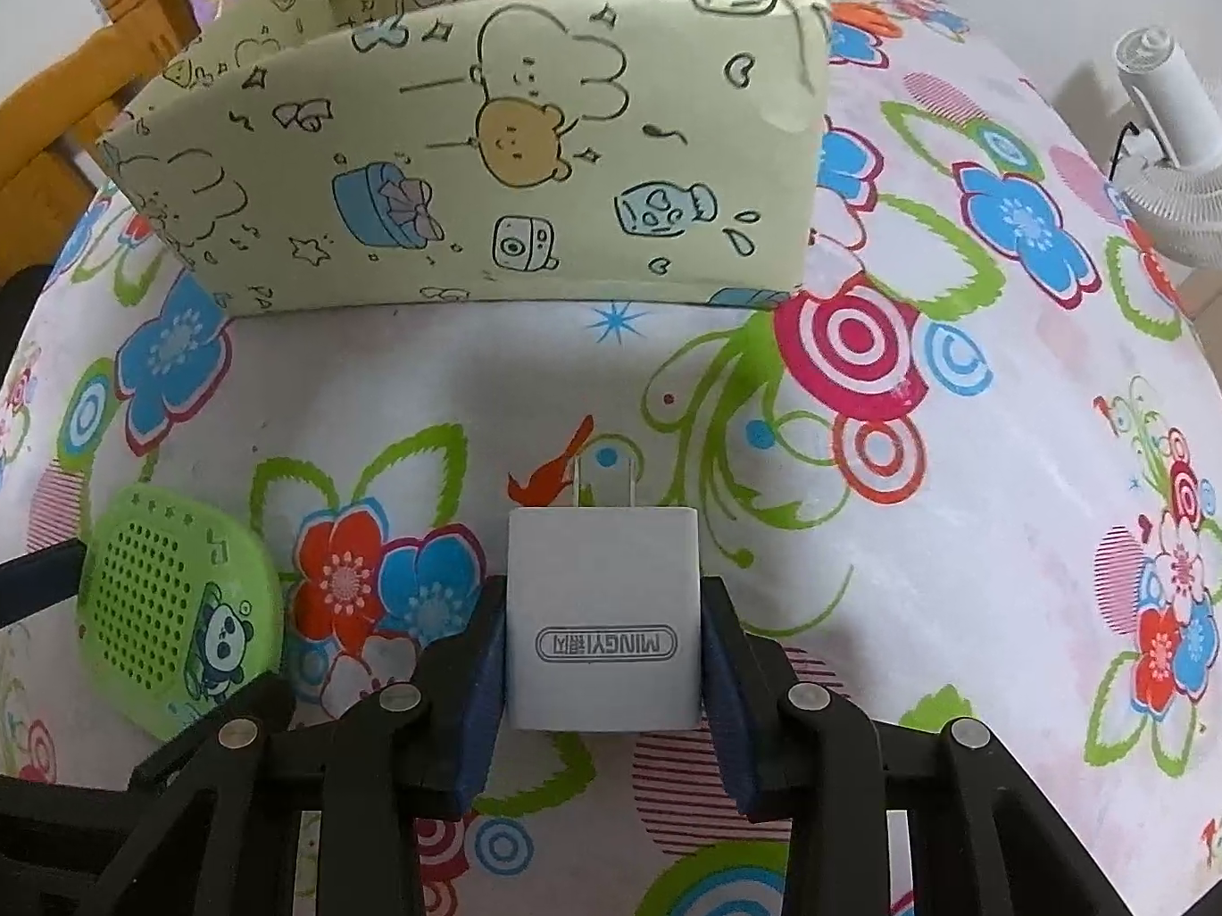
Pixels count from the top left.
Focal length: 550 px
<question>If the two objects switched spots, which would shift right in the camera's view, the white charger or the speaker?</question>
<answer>the speaker</answer>
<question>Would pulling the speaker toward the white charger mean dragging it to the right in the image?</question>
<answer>yes</answer>
